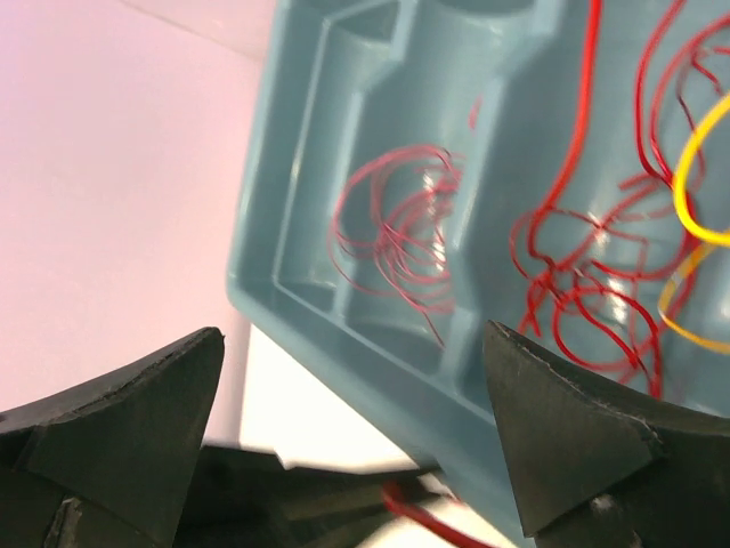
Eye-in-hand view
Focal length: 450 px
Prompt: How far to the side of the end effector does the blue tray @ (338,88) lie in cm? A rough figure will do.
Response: Left by 2 centimeters.

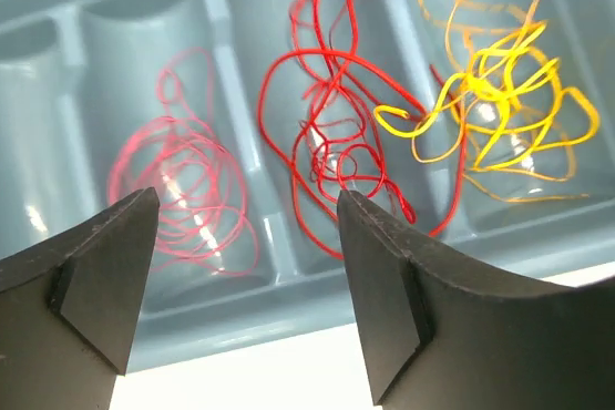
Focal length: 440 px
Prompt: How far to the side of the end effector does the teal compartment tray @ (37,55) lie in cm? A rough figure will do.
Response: Left by 20 centimeters.

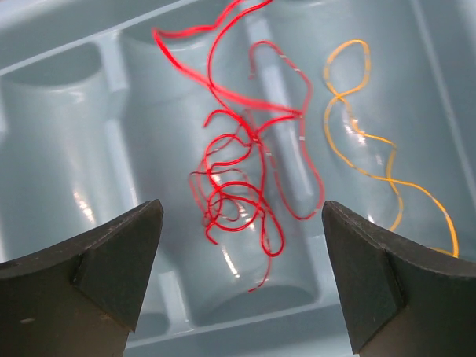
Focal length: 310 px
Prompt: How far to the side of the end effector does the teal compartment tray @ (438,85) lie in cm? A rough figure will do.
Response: Right by 14 centimeters.

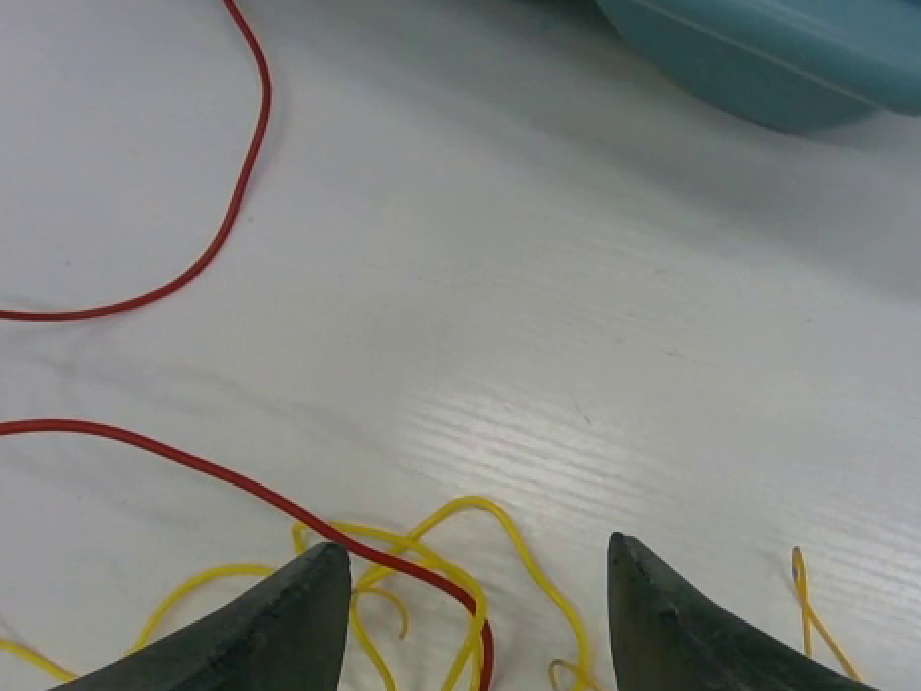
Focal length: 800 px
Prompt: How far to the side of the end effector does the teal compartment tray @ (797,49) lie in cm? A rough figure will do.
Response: Right by 7 centimeters.

